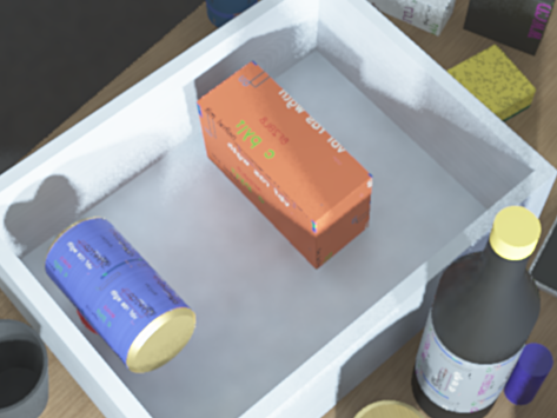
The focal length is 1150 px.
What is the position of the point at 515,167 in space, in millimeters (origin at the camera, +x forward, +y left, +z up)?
(990, -205, 35)

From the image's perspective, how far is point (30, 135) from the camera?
61.57 inches

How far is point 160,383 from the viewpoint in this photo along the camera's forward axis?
1001mm

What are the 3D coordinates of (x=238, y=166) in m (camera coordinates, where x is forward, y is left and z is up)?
(1.038, 0.036, 0.038)

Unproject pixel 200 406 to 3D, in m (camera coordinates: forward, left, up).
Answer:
(0.991, 0.066, -0.168)

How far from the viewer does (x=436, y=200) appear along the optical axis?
108.4 centimetres

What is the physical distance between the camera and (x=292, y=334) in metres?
1.021

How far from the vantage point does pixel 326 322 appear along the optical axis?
1.027 m

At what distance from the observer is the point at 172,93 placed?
1.030 metres

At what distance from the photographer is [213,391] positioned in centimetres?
99.7

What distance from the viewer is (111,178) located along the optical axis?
106.3 cm

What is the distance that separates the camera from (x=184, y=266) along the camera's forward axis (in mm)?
1052
